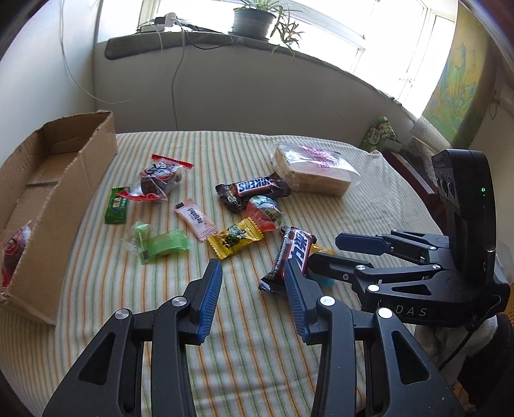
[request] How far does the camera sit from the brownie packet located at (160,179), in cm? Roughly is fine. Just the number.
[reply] 17
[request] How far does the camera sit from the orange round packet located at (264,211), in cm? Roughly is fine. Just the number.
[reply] 19
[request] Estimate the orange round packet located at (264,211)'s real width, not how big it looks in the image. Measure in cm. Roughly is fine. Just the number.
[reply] 4
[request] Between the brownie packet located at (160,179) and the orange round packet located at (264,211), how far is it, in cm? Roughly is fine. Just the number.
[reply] 11
